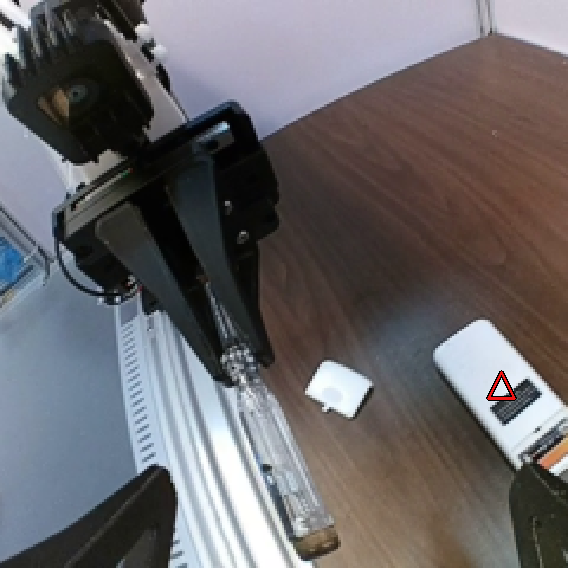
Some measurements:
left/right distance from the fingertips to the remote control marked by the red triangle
11.5 cm right

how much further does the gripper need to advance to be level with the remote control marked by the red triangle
15.2 cm

